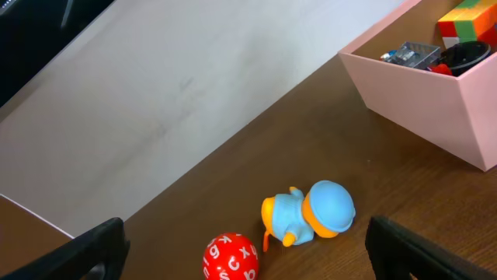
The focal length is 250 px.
Q1. Which way, and how far, should the hand shift sideways to be centered on the red ball at [230, 264] in centimeters? Round it.
A1. left 2

Q2. I'd like to know the vertical offset, gripper frame, from my fingers' line to the red ball at [230, 264]. (in centimeters) Round it.
A2. down 16

Q3. What about the blue-orange duck toy at [297, 216], within 9.2cm of the jaw tips?
A3. nope

Q4. How much approach distance remains between the fingertips and the red ball at [230, 264] in centimeters? Round it. Just the number.
A4. 11

